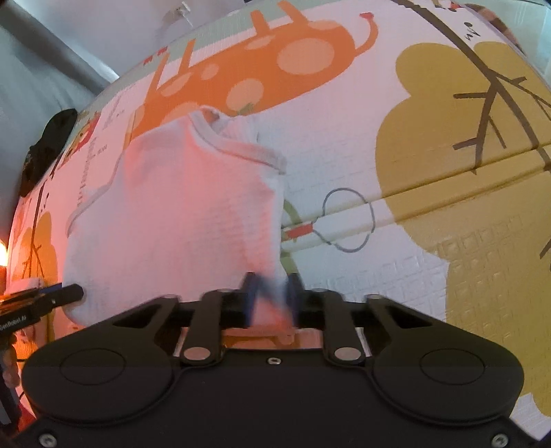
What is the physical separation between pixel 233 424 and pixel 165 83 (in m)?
0.47

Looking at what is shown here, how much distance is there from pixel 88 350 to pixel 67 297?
0.760 ft

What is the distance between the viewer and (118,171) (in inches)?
10.57

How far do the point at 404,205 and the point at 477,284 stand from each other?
0.09 meters

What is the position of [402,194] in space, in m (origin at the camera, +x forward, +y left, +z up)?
(0.182, -0.100, 0.018)

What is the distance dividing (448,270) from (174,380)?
0.594 ft

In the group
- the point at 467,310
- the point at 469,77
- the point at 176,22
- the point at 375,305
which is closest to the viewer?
the point at 375,305

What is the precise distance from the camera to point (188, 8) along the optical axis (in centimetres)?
104.4

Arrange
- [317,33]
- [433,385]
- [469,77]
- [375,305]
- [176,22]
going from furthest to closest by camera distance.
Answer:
[176,22] > [317,33] > [469,77] > [375,305] > [433,385]

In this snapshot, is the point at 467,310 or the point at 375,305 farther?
the point at 467,310

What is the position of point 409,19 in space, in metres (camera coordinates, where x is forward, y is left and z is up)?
(0.238, -0.189, 0.275)

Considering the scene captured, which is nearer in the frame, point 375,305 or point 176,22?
point 375,305

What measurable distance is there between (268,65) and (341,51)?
9.1 cm

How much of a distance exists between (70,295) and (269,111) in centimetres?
28.9

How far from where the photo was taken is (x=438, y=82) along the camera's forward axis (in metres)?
0.20

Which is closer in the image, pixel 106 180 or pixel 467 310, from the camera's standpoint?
pixel 467 310

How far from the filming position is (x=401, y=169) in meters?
0.19

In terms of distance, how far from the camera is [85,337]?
51mm

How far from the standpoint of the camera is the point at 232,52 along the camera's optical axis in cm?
32.3

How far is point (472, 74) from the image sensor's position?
187 millimetres

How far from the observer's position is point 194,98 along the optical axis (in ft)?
1.00

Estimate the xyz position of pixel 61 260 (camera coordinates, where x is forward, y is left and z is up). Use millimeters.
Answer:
(317, 356, -72)

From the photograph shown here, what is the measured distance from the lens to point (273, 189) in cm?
15.8
